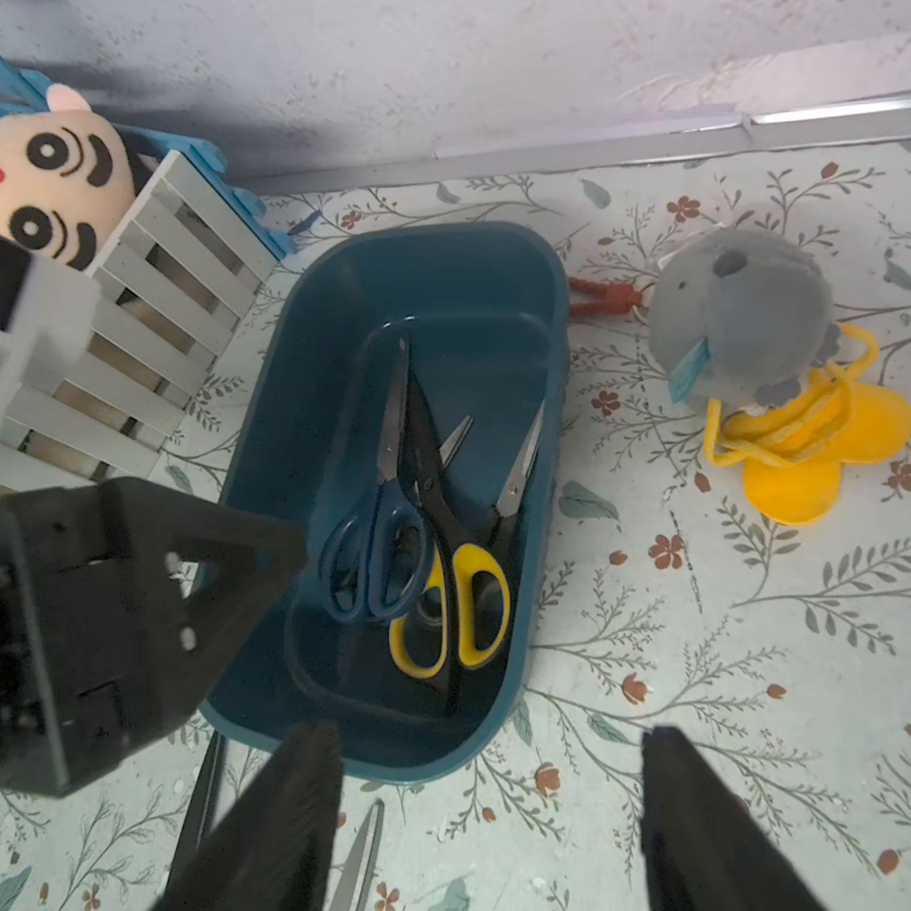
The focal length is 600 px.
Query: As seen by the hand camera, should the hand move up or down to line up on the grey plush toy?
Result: Up.
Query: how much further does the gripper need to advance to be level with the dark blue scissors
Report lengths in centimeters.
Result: 19 cm.
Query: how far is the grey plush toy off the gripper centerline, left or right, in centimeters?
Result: Right 10 cm.
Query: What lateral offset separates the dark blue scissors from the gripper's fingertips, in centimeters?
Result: Left 6 cm.
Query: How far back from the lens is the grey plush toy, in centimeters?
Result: 25 cm.
